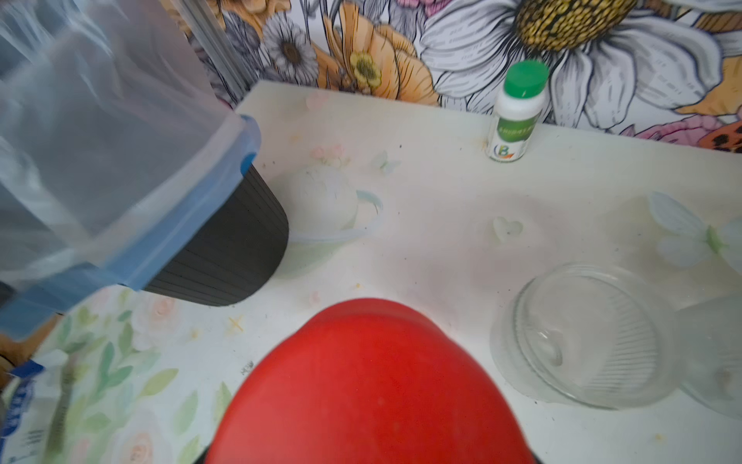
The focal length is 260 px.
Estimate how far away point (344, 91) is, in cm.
50.9
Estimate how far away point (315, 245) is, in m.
0.377
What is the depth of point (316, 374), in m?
0.056
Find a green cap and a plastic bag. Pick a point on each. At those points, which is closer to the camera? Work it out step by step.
Green cap: at (526, 76), depth ≈ 27.3 cm
Plastic bag: at (117, 128), depth ≈ 15.3 cm
Depths: 15.3 < 27.3
Closer to the camera: plastic bag
